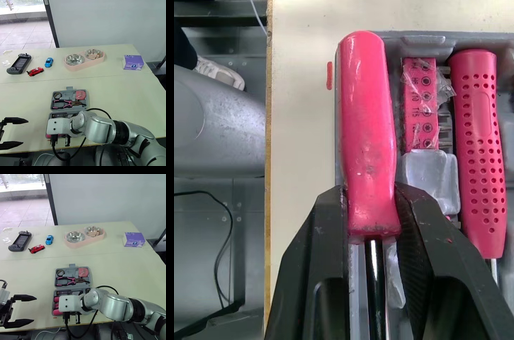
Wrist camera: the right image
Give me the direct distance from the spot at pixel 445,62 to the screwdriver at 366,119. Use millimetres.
76 millimetres
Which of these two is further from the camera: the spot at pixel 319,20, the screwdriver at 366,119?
The spot at pixel 319,20
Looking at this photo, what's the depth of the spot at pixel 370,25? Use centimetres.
15.7 centimetres
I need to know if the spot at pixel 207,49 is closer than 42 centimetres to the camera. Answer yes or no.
No
